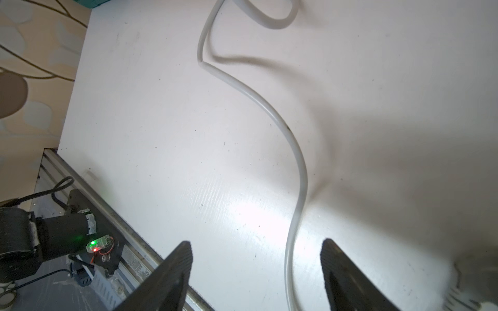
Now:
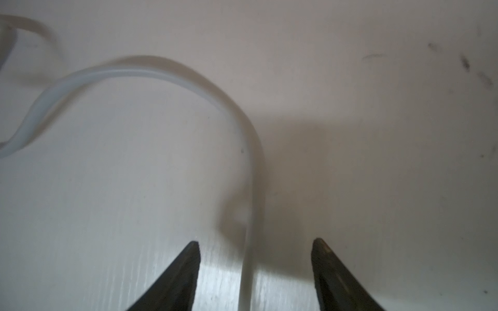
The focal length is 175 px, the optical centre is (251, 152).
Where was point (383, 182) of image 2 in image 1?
out of view
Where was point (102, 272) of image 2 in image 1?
[328, 34]
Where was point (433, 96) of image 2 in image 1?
out of view
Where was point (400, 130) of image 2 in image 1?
out of view
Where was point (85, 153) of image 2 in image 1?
out of view
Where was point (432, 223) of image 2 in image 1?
out of view
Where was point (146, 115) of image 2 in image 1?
out of view
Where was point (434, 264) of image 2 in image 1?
out of view
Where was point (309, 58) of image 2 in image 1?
out of view
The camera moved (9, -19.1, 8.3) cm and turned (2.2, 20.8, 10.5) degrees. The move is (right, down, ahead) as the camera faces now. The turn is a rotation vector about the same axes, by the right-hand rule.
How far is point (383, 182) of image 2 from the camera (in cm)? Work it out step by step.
Same point in image 1: out of view, so can't triangulate
Depth: about 10.9 cm
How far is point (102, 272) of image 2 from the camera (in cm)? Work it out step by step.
Same point in image 1: (328, 34)
Lens distortion: small, but non-square pixels can throw off triangulation
Depth: about 11.8 cm
